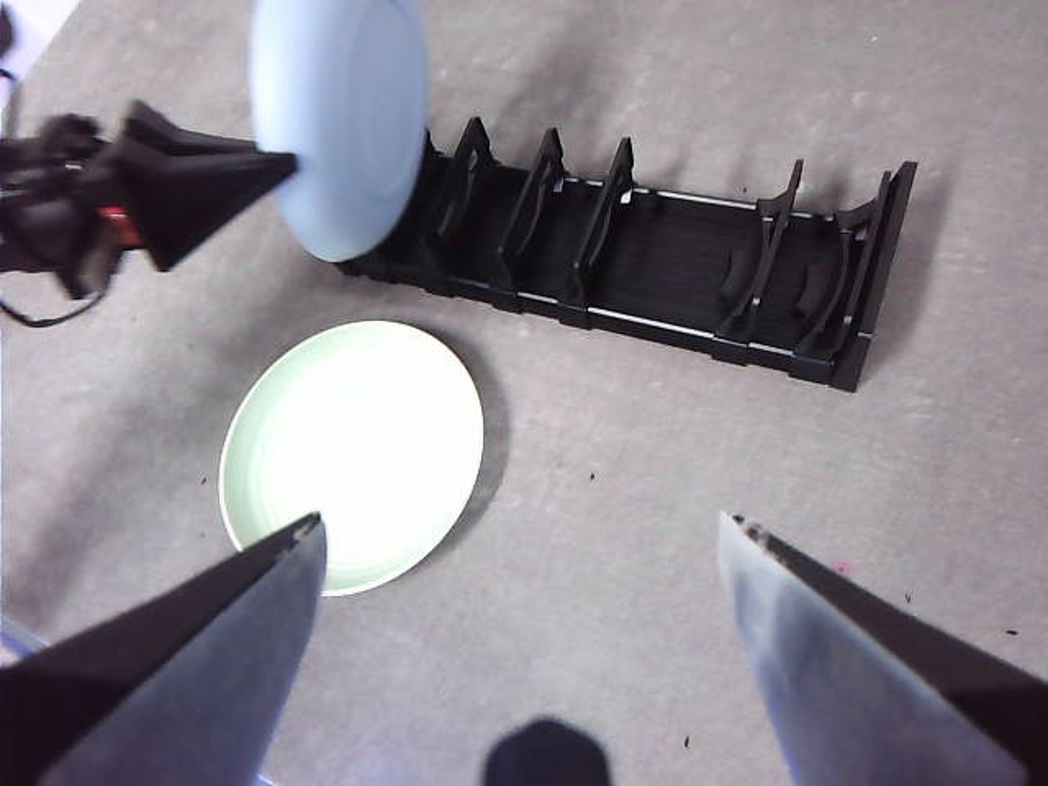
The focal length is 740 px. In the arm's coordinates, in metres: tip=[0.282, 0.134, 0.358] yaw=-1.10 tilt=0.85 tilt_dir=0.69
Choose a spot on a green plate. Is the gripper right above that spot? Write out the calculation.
Green plate: at (357, 429)
Going straight down, the gripper lands at: (668, 683)
Offset right in the image ≈ -0.217 m
Offset up in the image ≈ 0.176 m
Image right, in the arm's axes = (cos(yaw), sin(yaw)) = (cos(-1.10), sin(-1.10)) = (0.454, -0.891)
Image up, in the arm's axes = (-sin(yaw), cos(yaw)) = (0.891, 0.454)
Move = offset right × image right + offset up × image up = -0.217 × (0.454, -0.891) + 0.176 × (0.891, 0.454) = (0.058, 0.273) m
New position = tip + move = (0.282, 0.134) + (0.058, 0.273) = (0.340, 0.407) m
Distance to move = √(0.058² + 0.273²) = 0.279 m
Lined up (within 0.02 m)? 0.279 ≥ 0.02, so no
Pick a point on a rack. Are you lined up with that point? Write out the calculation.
Rack: at (758, 282)
Going straight down, the gripper lands at: (668, 683)
Offset right in the image ≈ 0.074 m
Offset up in the image ≈ 0.220 m
Image right, in the arm's axes = (cos(yaw), sin(yaw)) = (cos(-1.10), sin(-1.10)) = (0.454, -0.891)
Image up, in the arm's axes = (-sin(yaw), cos(yaw)) = (0.891, 0.454)
Move = offset right × image right + offset up × image up = 0.074 × (0.454, -0.891) + 0.220 × (0.891, 0.454) = (0.230, 0.034) m
New position = tip + move = (0.282, 0.134) + (0.230, 0.034) = (0.512, 0.168) m
Distance to move = √(0.230² + 0.034²) = 0.232 m
Lined up (within 0.02 m)? 0.232 ≥ 0.02, so no
